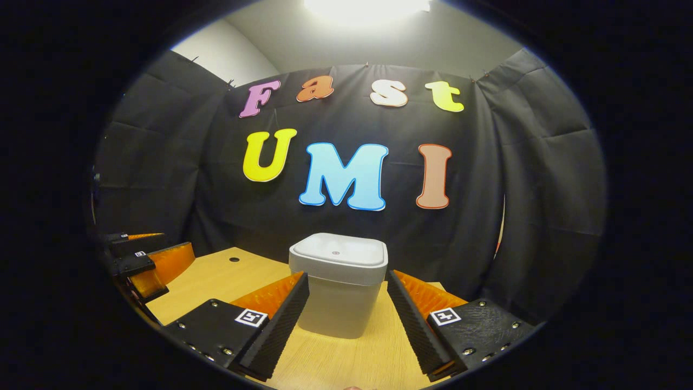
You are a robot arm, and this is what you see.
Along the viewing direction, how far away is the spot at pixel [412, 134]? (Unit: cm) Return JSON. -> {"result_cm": 64.3}
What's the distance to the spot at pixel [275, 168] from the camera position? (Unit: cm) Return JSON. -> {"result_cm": 72.6}
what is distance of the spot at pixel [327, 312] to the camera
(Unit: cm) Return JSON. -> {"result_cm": 29.0}
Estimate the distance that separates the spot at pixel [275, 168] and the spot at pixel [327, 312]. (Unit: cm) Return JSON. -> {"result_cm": 67.6}
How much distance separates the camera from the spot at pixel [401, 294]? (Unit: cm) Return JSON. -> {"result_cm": 10.6}
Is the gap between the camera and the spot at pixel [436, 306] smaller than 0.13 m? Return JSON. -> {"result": true}
